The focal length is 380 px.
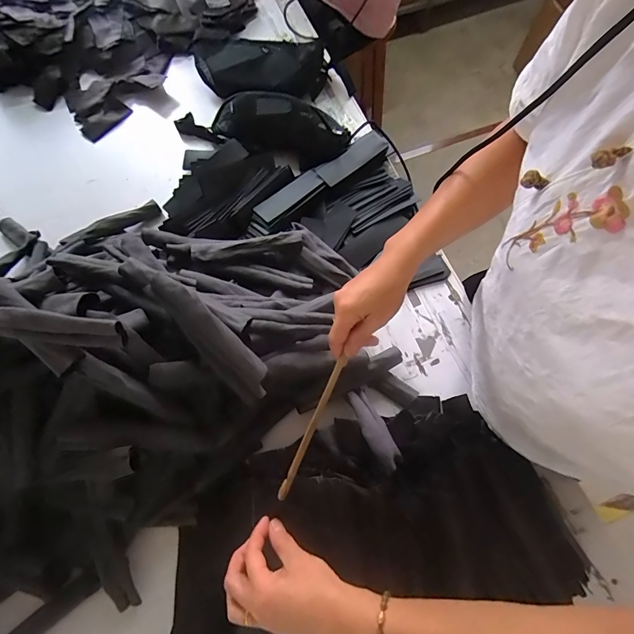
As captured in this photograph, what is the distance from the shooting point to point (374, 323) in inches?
17.56

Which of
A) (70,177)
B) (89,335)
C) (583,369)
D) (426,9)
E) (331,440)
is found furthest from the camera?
(426,9)

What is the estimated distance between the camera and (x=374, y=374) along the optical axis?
615 millimetres

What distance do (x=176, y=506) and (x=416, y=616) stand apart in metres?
0.365

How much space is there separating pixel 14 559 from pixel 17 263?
489 millimetres

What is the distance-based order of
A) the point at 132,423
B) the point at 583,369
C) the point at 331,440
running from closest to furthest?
the point at 583,369 < the point at 132,423 < the point at 331,440

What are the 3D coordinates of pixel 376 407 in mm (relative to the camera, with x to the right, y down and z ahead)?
(95, 145, 612)

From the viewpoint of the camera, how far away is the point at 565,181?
260 mm

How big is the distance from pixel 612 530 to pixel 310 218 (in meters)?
0.689

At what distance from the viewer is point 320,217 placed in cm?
74.0

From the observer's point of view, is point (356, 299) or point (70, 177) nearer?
point (356, 299)

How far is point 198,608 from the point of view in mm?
528

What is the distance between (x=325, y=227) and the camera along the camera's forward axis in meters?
0.732

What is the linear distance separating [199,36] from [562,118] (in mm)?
892

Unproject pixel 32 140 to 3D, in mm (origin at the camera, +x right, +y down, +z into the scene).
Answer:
(-626, -389, 840)

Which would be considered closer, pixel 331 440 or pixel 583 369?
pixel 583 369

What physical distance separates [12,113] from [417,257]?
3.348 feet

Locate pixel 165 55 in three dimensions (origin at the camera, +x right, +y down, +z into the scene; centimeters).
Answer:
(-37.3, -64.5, 94.0)

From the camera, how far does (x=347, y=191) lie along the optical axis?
755 millimetres

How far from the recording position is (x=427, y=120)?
6.839 feet

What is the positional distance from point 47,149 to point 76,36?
311 millimetres

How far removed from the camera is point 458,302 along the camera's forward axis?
69.1 cm

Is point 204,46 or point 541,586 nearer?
point 541,586
